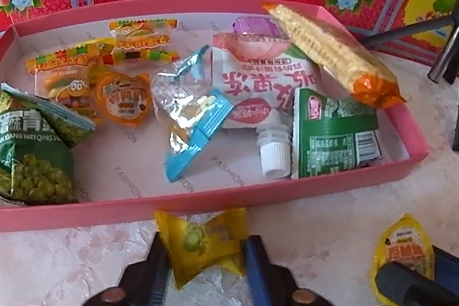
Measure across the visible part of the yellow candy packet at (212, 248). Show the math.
Real size ≈ 3.0 cm
Endpoints: (167, 250), (241, 247)
Apparent size = √((241 − 167)² + (250 − 247)²) = 74 px
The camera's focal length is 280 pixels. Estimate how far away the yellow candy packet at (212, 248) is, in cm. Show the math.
Distance from the camera = focal length × real size / apparent size = 280 × 3.0 / 74 = 11.4 cm
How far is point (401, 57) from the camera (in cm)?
25.4
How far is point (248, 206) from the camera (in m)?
0.134
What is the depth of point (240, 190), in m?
0.109
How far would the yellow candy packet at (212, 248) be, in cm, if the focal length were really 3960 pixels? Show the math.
Distance from the camera = focal length × real size / apparent size = 3960 × 3.0 / 74 = 160.5 cm
